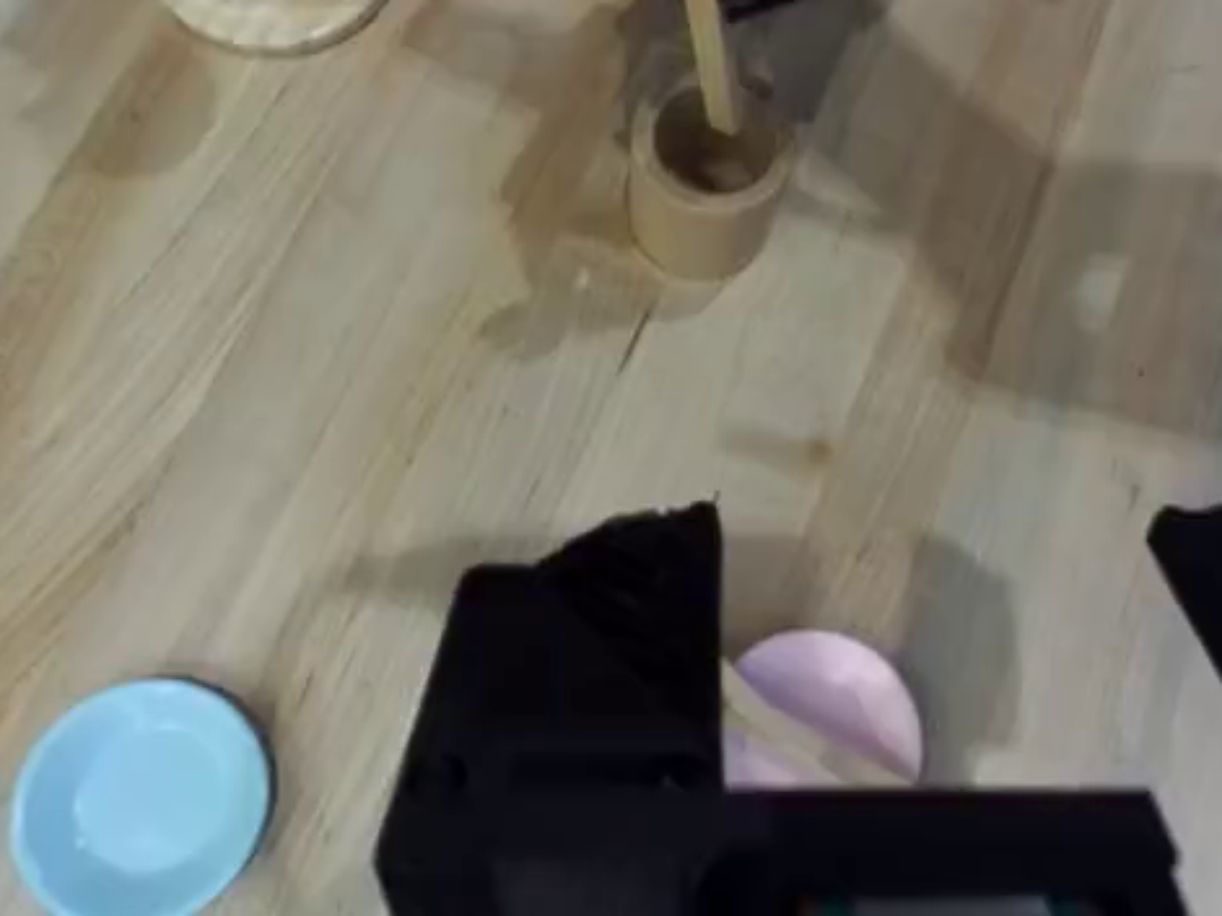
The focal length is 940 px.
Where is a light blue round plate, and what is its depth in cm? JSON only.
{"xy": [141, 792], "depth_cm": 31.5}
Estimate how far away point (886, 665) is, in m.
0.344
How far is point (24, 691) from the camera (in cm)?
32.1
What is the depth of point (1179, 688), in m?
0.366
